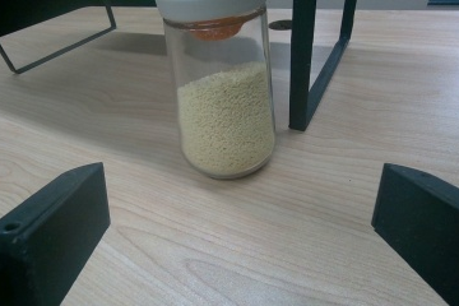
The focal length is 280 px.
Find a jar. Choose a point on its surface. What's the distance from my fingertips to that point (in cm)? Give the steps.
Where the fingertips would meet: at (236, 174), depth: about 11.2 cm
Jar: at (216, 28), depth: about 12.5 cm
Ahead = object depth - fingertip depth = 12.5 - 11.2 = 1.3 cm
Right of the fingertips: about -0.8 cm
Down from the fingertips: about -6.5 cm
Total distance = sqrt(ahead^2 + right^2 + down^2) = sqrt(1.3^2 + (-0.8)^2 + (-6.5)^2) = 6.7 cm
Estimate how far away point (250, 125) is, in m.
0.157
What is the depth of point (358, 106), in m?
0.231
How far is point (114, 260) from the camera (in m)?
0.148
